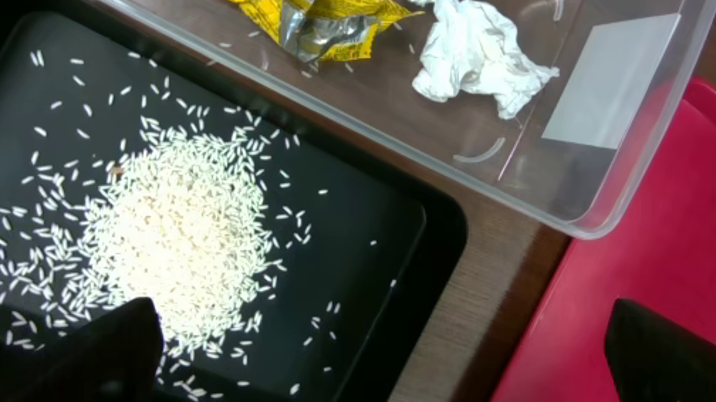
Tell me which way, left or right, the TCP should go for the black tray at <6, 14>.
Left
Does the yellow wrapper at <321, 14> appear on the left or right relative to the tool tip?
Left
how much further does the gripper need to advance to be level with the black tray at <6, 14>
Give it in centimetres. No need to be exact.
16cm
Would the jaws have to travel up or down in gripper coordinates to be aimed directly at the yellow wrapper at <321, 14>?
Up
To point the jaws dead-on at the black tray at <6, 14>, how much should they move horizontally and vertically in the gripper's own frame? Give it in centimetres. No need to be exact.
Left 18cm, then up 4cm
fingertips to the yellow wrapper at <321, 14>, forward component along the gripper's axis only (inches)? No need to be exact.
7in
